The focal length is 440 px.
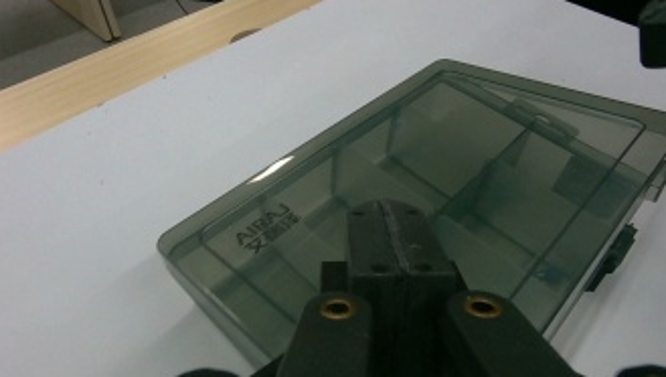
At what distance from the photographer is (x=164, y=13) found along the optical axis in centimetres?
170.3

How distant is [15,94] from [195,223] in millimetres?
260

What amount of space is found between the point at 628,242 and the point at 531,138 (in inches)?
2.84

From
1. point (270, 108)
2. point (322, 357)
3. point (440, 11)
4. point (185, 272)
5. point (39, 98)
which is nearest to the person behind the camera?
point (322, 357)

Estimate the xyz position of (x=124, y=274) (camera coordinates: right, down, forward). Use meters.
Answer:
(-0.103, 0.043, 0.217)

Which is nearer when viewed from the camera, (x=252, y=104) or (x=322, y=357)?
(x=322, y=357)

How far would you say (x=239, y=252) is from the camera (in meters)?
0.180

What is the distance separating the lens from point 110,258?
222 mm

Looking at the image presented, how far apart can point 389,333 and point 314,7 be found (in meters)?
0.381

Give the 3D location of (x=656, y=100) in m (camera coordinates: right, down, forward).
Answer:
(0.251, -0.068, 0.333)

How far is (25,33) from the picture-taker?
161.2cm

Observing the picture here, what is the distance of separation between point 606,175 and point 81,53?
5.631ft

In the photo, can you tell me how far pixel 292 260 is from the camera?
17.8cm

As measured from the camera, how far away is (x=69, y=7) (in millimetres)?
1648

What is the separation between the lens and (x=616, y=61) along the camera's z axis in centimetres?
36.9

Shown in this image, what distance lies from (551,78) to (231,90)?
0.249 metres

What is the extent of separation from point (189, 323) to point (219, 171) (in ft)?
0.317

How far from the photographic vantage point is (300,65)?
344 millimetres

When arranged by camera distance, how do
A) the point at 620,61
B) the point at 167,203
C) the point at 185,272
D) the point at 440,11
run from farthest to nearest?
the point at 440,11, the point at 620,61, the point at 167,203, the point at 185,272

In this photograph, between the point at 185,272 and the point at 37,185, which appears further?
the point at 37,185

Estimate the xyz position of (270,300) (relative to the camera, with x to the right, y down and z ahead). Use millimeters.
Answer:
(-24, 42, 165)

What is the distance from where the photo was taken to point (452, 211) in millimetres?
204

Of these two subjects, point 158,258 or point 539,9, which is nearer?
point 158,258
